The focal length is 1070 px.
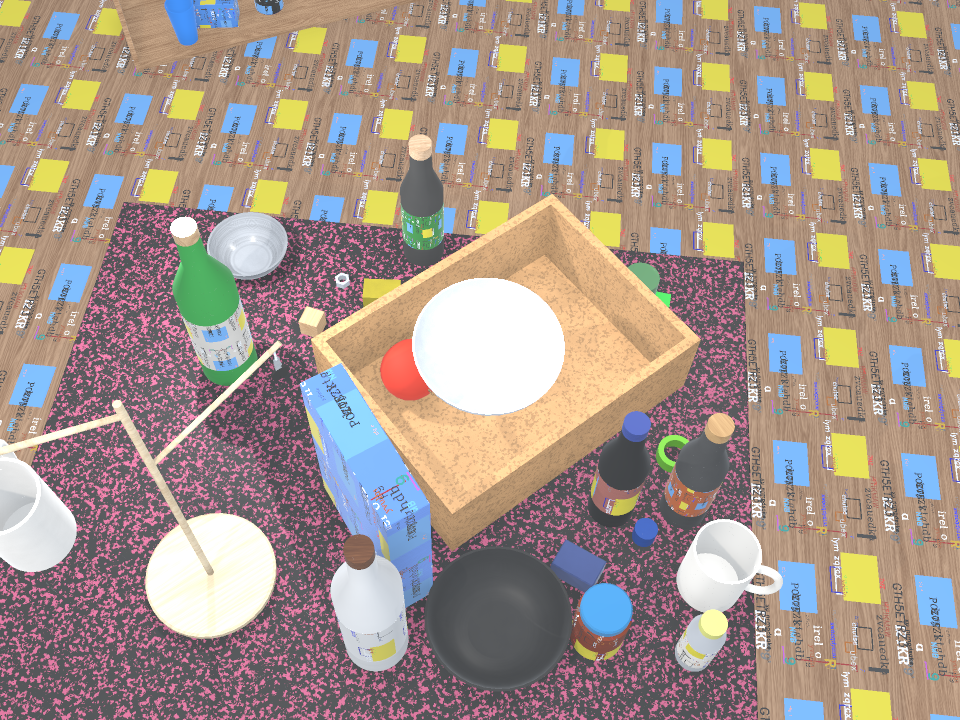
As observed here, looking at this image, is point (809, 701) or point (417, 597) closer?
point (417, 597)

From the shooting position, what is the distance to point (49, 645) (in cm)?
127.6

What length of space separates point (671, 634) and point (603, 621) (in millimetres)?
146

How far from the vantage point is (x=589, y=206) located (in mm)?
2538

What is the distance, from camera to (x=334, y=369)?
3.817 ft

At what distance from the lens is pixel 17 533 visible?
0.872 metres

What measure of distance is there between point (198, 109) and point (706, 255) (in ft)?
4.254

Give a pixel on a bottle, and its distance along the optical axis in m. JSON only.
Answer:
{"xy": [370, 606], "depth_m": 1.096}

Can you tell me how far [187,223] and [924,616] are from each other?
1575 millimetres

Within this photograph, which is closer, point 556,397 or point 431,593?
point 431,593

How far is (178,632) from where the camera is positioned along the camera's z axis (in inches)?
50.34

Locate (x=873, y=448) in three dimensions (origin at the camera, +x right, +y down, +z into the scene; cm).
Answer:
(81.8, 18.4, 222.5)

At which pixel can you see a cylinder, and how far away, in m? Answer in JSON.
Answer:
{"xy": [644, 532], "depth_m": 1.341}

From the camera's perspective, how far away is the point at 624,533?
1.367m

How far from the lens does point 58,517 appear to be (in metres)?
0.923

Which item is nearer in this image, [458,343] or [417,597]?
[417,597]

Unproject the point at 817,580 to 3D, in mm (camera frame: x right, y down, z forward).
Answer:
(654, 427, 2075)

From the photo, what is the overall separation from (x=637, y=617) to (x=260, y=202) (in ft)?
5.119

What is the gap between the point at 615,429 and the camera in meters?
1.423
